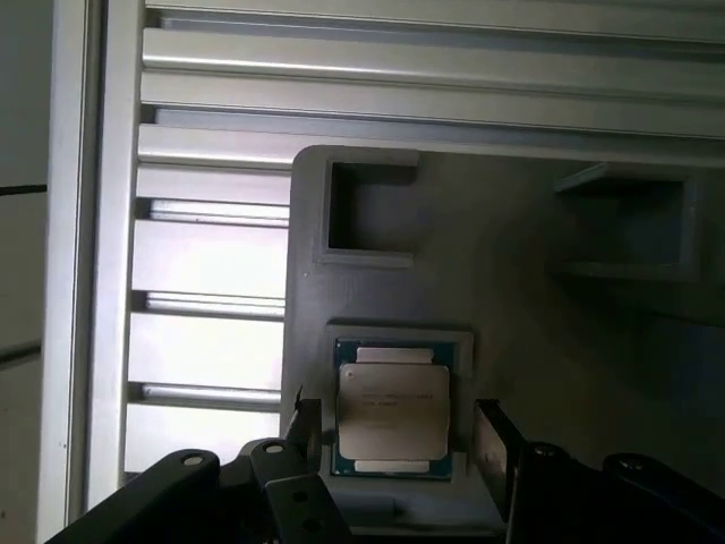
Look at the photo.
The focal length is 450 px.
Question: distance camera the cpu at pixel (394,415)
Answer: 0.170 metres

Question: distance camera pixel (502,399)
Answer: 0.185 metres

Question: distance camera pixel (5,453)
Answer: 1.045 metres

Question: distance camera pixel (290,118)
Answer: 0.188 metres

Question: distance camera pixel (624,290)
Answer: 0.183 metres

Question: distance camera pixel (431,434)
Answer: 0.171 metres

